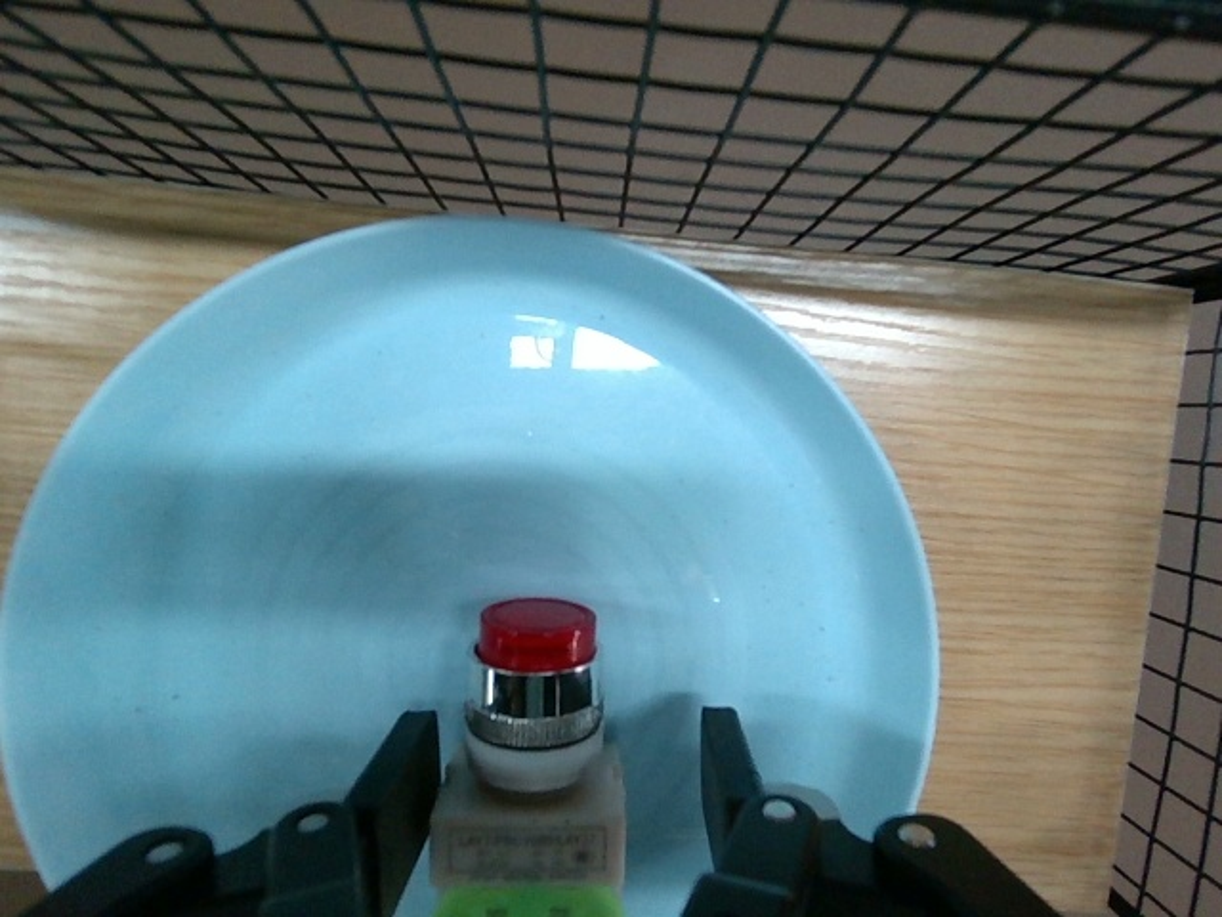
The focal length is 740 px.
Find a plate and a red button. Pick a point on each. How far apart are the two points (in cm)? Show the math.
Plate: pixel (384, 476), depth ≈ 16.6 cm
Red button: pixel (535, 717), depth ≈ 14.5 cm
Offset in the image plane ≈ 5.9 cm
Depth offset = 16.6 - 14.5 = 2.1 cm
Distance = √(offset in the image plane² + depth offset²) = √(5.9² + 2.1²) = 6.3 cm
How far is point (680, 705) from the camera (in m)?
0.174
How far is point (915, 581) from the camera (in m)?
0.158
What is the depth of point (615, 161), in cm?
13.7
